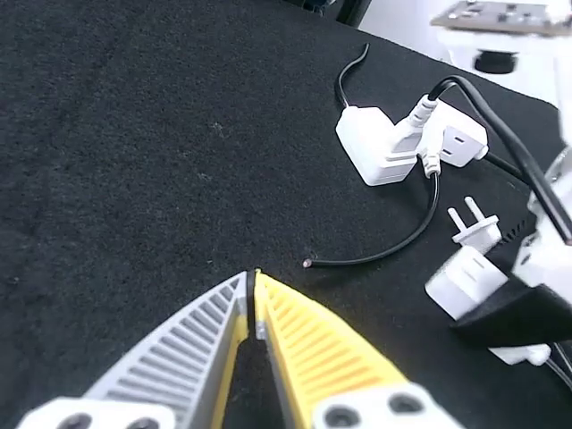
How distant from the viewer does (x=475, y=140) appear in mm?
265

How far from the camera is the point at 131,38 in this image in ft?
0.81

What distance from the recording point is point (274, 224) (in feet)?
0.65

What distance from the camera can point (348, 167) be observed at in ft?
0.79

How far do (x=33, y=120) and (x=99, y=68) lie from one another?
52mm

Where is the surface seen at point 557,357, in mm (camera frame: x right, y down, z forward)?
(140, 74, 202)

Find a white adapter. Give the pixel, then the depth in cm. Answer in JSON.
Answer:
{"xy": [374, 146], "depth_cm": 22.8}

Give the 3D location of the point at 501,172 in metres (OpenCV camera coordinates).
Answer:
(0.163, -0.028, 0.295)

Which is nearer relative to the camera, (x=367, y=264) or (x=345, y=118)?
(x=367, y=264)

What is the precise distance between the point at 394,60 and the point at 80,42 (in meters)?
0.24

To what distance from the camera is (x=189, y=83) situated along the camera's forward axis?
0.789 feet

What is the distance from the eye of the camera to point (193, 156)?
0.21 meters

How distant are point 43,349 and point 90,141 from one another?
0.10 metres

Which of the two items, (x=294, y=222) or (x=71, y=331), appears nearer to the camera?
(x=71, y=331)

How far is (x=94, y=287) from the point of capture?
0.496 feet

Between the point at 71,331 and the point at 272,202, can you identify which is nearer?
the point at 71,331

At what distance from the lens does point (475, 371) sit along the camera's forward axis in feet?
0.61

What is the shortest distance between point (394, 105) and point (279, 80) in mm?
92
